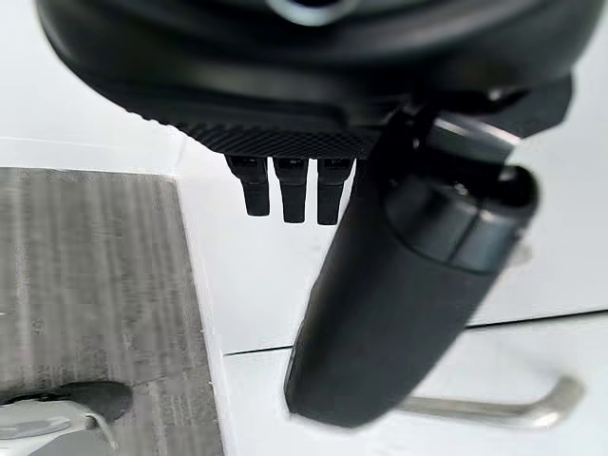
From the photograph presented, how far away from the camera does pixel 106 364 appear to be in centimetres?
49.0

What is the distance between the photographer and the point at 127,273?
547 mm

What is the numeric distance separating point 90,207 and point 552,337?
2.286ft

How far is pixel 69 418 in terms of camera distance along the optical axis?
1.430ft

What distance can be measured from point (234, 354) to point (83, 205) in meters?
0.412

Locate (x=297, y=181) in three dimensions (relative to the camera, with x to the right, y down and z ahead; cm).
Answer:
(-0.9, -2.6, 12.4)

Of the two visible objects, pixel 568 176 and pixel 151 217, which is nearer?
pixel 568 176

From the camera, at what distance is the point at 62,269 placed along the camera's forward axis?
0.500m

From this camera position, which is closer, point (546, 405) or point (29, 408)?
point (546, 405)

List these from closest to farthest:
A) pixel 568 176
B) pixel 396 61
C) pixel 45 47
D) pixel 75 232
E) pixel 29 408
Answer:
pixel 396 61, pixel 568 176, pixel 45 47, pixel 29 408, pixel 75 232

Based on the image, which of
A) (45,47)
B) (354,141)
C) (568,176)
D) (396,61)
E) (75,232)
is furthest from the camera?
(75,232)

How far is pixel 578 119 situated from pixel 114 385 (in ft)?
2.153

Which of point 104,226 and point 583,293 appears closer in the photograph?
point 583,293

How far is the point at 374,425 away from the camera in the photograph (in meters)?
0.196

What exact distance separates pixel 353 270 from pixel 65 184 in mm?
702

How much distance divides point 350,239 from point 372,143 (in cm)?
3.8

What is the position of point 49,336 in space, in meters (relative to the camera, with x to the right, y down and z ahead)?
(-0.448, 0.159, 0.464)

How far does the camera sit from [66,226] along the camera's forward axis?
517 millimetres

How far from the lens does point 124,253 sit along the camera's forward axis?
554mm

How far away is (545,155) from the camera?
11.1 centimetres

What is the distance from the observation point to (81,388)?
461 mm

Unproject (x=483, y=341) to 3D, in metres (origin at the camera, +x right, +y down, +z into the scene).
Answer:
(0.078, 0.048, 0.135)

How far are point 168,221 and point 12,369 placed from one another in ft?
1.124
